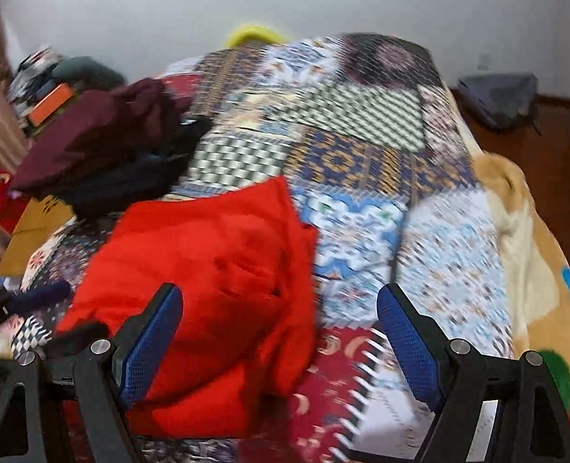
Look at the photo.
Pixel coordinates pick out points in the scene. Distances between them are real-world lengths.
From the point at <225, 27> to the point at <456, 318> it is 57.6 in.
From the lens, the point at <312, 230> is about 12.7 in away.
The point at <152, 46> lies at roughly 46.1 in from the camera.
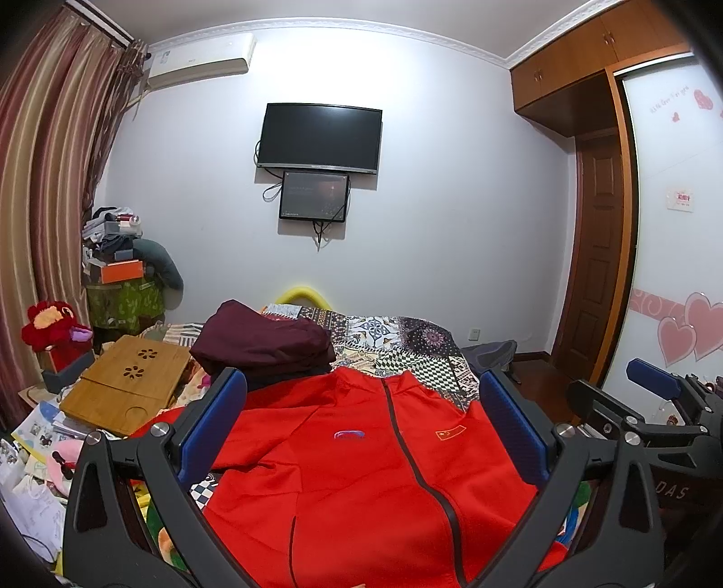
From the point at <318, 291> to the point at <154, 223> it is 47.1 in.
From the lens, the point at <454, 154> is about 60.0 in away.
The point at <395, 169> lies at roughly 59.6 in from the camera.
